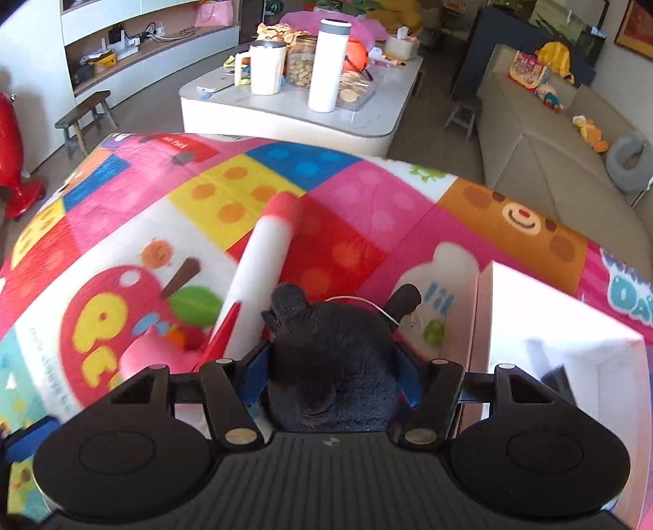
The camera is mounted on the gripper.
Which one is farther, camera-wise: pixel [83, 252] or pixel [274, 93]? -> Pixel [274, 93]
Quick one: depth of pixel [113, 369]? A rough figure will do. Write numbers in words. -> One hundred sixty-three millimetres
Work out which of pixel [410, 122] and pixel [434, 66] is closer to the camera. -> Pixel [410, 122]
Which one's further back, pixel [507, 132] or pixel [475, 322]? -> Pixel [507, 132]
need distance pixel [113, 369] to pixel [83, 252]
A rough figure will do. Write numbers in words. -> One hundred twenty millimetres
